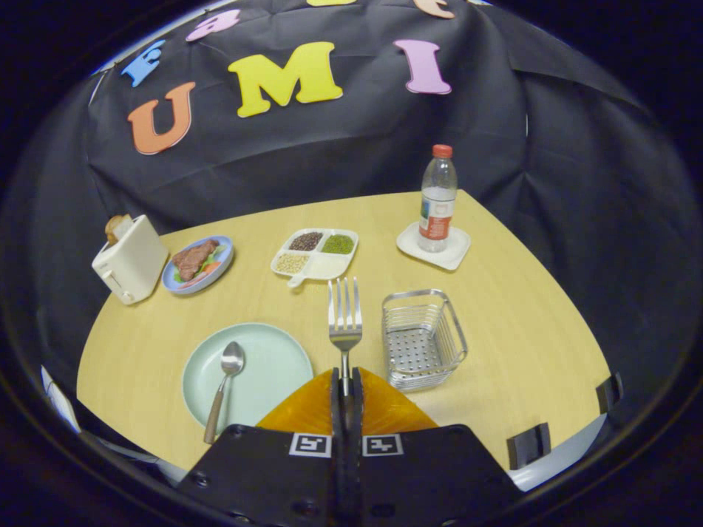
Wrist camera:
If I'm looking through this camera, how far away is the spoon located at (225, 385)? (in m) Roughly 0.259 metres.
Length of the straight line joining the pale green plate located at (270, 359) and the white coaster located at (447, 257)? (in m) Roughly 0.368 metres.
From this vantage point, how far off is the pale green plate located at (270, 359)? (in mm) Approximately 296 millimetres.
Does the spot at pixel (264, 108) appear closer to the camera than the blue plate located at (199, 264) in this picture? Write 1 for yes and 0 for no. 0
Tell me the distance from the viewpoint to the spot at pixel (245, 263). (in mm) Somewhere near 497 millimetres.
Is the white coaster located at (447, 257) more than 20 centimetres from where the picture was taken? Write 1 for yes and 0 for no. 1
